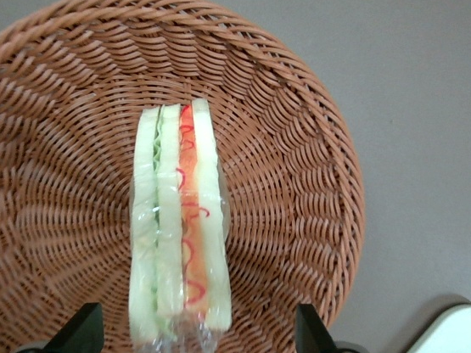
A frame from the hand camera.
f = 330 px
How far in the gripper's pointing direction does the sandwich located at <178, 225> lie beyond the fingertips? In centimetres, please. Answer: 1.0 centimetres
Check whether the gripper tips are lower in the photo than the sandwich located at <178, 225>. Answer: yes
